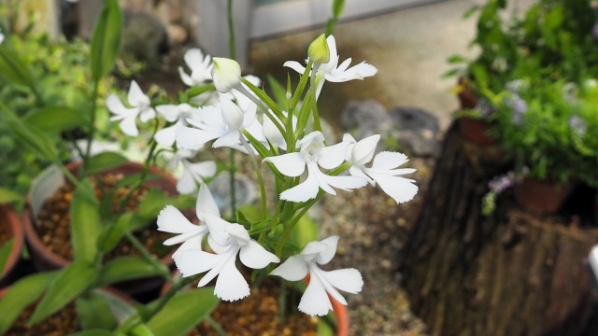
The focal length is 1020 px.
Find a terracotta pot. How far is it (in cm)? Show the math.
Position in the image: (59, 261)
Edge pixels: (27, 241), (175, 194)
Size in pixels = sqrt((175 - 27)**2 + (241 - 194)**2) = 155 px
Actual size ~ 13.4 cm
Distance from the camera = focal length * actual size / size in pixels = 1020 * 13.4 / 155 = 88.2 cm
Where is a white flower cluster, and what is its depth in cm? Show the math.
Position in the image: (283, 159)
Edge pixels: (132, 83), (362, 279)
Size in pixels = sqrt((362 - 132)**2 + (279 - 83)**2) = 302 px
Actual size ~ 16.6 cm
Distance from the camera = focal length * actual size / size in pixels = 1020 * 16.6 / 302 = 56.1 cm
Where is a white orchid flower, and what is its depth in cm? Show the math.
Position in the image: (224, 254)
Edge pixels: (199, 189), (241, 298)
Size in pixels = sqrt((241 - 199)**2 + (298 - 189)**2) = 117 px
Actual size ~ 6.2 cm
Distance from the camera = focal length * actual size / size in pixels = 1020 * 6.2 / 117 = 54.1 cm
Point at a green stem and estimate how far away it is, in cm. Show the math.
Position in the image: (91, 127)
Edge pixels: (84, 171), (97, 81)
Size in pixels = sqrt((97 - 84)**2 + (171 - 81)**2) = 91 px
Actual size ~ 7.1 cm
Distance from the camera = focal length * actual size / size in pixels = 1020 * 7.1 / 91 = 79.6 cm
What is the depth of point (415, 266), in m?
1.13
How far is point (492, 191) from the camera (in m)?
0.97
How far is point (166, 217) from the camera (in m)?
0.56
